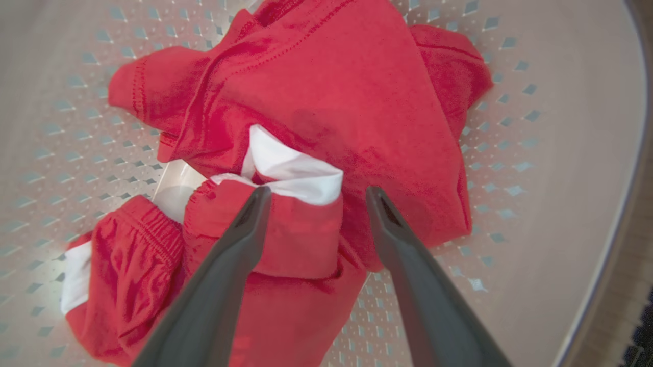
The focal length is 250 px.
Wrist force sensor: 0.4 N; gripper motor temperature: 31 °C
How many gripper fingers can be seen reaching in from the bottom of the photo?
Two gripper fingers can be seen.
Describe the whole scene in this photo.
Red fabric items with some white parts lie bunched up in a pale container with many small holes in it. Two dark, blurry gripper fingers reach in from the bottom edge. A darker area is visible beyond the container's rim on the right.
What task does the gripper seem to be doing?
Picking up laundry
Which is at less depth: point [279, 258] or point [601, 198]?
point [601, 198]
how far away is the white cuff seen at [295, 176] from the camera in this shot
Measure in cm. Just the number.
12.4
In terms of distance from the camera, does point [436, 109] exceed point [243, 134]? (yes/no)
No.
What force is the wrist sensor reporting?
The wrist force sensor reports 0.4 N.
